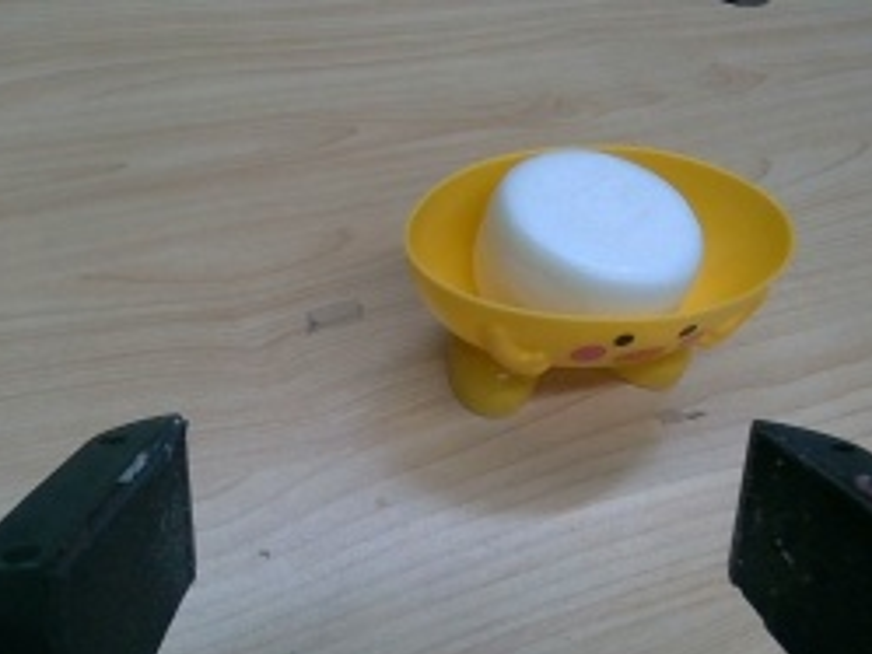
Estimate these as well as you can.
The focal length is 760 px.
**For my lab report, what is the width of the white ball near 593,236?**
About 2.6 inches.

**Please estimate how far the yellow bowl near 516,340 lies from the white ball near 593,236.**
Around 1.4 inches, point to point.

